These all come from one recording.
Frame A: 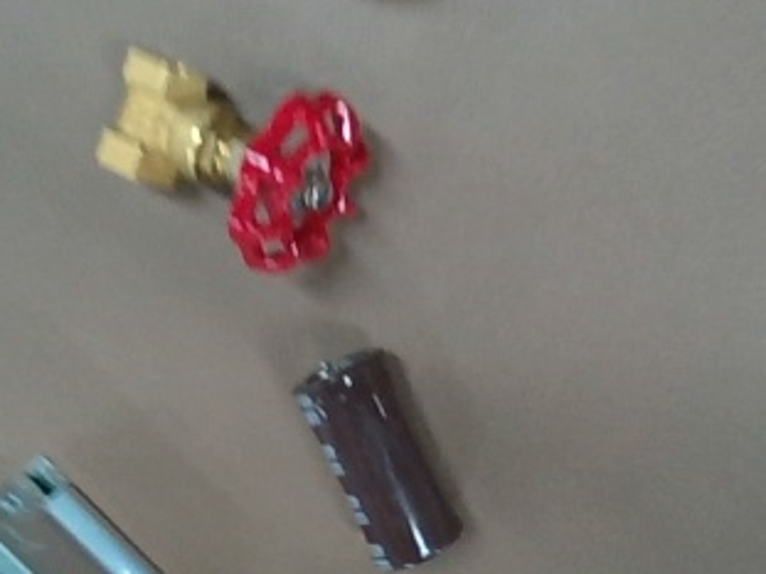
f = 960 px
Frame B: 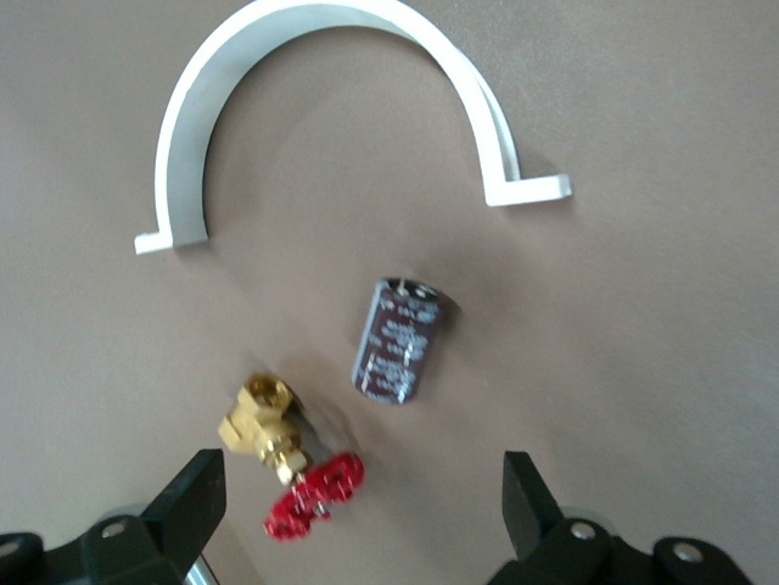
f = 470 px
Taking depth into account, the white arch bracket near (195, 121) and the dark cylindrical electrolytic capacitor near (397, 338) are 13.6cm apart.
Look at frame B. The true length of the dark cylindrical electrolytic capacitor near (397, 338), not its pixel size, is 5.2cm.
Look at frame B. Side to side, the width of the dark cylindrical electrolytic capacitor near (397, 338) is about 2.8cm.
